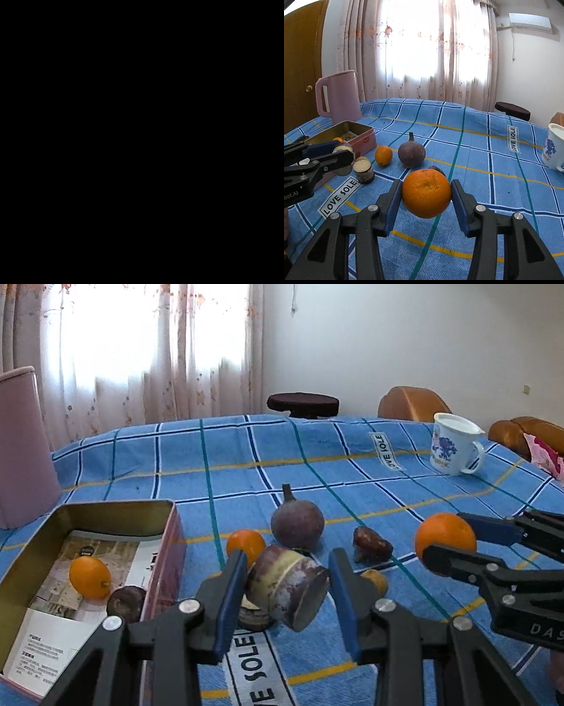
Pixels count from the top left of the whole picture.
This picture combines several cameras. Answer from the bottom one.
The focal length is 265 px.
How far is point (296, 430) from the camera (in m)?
0.437
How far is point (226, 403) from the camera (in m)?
2.017
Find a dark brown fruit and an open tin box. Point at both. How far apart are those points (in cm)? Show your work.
Dark brown fruit: at (370, 544), depth ≈ 22.1 cm
Open tin box: at (167, 505), depth ≈ 22.9 cm
Offset across the image ≈ 18.8 cm
Depth offset = 22.9 - 22.1 = 0.8 cm
Total distance = sqrt(offset across the image^2 + depth offset^2) = sqrt(18.8^2 + 0.8^2) = 18.8 cm
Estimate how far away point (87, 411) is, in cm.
83.4
